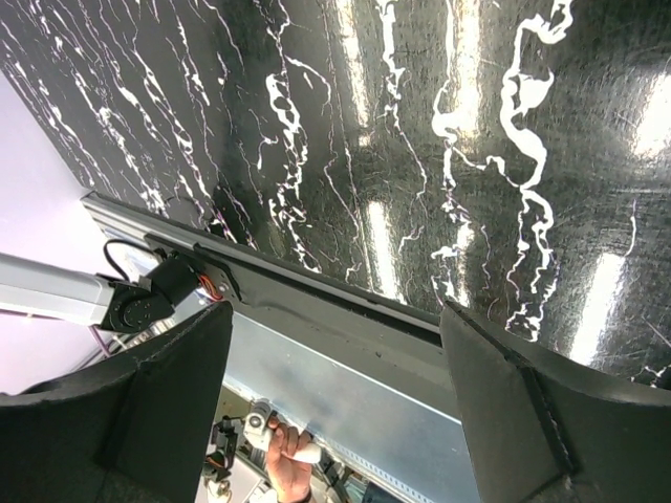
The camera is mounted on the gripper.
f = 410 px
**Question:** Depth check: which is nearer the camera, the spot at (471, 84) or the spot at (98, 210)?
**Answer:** the spot at (471, 84)

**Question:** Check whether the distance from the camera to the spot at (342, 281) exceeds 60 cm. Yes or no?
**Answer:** no

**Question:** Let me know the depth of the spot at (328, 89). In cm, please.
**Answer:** approx. 26.9 cm

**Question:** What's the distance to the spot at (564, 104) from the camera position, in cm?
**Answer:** approx. 19.4 cm

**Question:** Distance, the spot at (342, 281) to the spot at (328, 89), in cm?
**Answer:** approx. 19.6 cm

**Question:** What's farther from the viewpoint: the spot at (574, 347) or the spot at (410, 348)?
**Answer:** the spot at (410, 348)

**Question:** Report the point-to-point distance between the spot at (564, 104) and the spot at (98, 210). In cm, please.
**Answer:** approx. 76.2 cm

